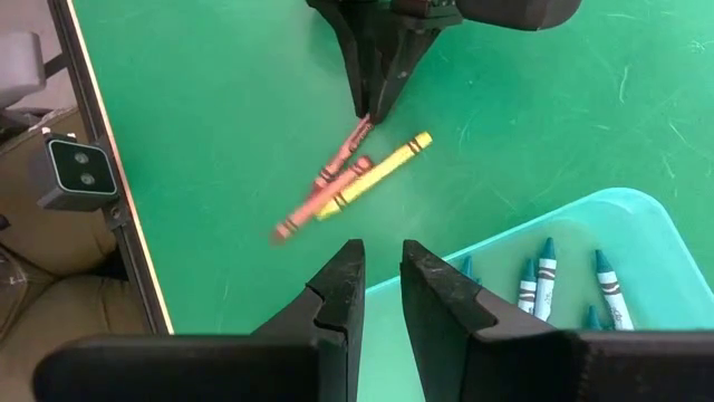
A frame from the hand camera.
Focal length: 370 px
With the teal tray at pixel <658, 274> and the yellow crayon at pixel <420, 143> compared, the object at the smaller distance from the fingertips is the yellow crayon.
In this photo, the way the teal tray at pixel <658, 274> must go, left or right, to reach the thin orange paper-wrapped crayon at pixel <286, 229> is left.
